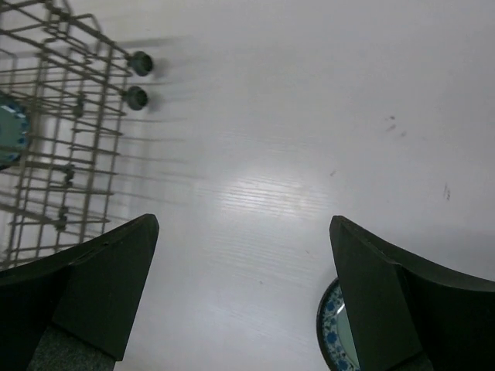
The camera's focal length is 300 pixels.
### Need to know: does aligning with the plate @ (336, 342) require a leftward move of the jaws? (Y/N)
N

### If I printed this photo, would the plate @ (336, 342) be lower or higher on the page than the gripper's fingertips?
lower

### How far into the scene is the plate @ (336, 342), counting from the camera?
33.1cm

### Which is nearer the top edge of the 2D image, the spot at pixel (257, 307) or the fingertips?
the fingertips

